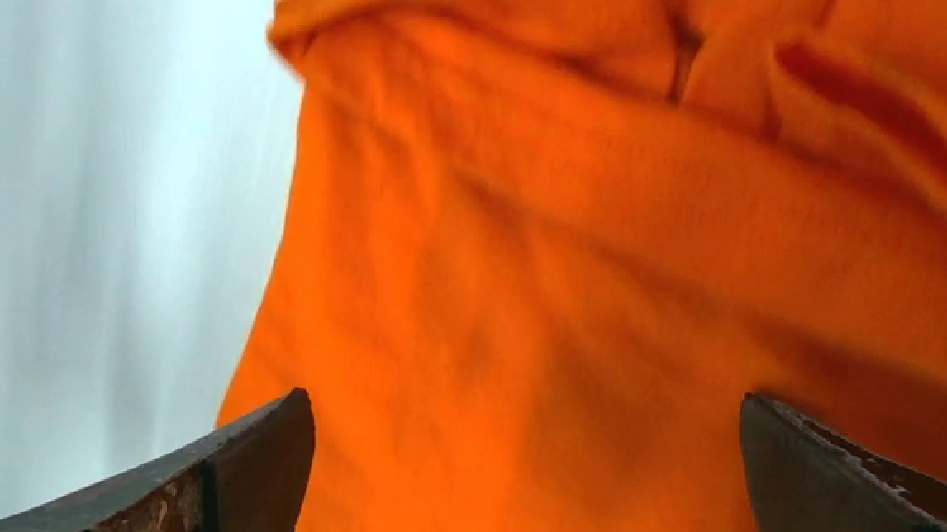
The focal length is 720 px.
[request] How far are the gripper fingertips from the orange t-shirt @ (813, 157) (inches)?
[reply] 3.0 in.
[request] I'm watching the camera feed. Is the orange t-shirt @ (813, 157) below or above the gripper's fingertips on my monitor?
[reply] Above.
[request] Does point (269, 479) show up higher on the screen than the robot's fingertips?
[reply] No.
